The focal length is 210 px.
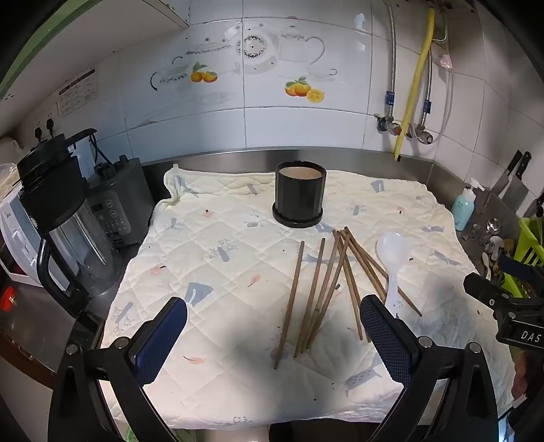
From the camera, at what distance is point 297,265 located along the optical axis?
356 mm

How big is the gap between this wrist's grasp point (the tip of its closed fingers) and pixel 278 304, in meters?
0.184

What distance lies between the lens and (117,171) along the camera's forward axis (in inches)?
13.33

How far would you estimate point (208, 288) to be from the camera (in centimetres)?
32.0

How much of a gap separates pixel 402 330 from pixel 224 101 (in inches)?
21.04

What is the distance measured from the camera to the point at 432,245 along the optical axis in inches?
15.16

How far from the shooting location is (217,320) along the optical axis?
0.279 m

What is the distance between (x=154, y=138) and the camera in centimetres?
44.8

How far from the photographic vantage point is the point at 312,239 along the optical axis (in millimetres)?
410

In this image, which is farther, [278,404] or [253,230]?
[253,230]

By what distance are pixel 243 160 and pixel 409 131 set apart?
516 millimetres

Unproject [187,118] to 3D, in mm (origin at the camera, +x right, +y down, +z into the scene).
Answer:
(-211, -294, 432)

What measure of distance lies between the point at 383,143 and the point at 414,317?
0.499 meters

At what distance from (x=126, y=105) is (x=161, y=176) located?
0.234m

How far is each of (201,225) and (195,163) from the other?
175mm

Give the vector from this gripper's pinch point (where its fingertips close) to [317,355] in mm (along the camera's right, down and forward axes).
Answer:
(59, 121, 108)

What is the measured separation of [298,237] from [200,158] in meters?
0.318

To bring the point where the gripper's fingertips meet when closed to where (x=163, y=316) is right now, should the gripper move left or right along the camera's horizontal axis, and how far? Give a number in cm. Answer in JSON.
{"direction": "left", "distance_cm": 5.1}

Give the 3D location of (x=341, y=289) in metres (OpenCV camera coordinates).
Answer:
(0.111, 0.085, 0.318)

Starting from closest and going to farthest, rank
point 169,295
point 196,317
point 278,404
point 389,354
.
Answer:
1. point 389,354
2. point 278,404
3. point 196,317
4. point 169,295

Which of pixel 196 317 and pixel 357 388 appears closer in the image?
pixel 357 388

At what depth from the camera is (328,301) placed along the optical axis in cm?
30.0

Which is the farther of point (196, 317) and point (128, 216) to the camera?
point (128, 216)

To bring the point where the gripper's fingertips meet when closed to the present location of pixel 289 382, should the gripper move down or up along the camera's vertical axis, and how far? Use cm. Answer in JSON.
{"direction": "down", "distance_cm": 14.5}

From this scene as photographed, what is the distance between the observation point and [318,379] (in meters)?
0.213

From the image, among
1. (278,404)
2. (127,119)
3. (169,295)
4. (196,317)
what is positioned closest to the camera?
(278,404)

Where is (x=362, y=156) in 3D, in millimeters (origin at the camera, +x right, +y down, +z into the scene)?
(256, -227, 526)
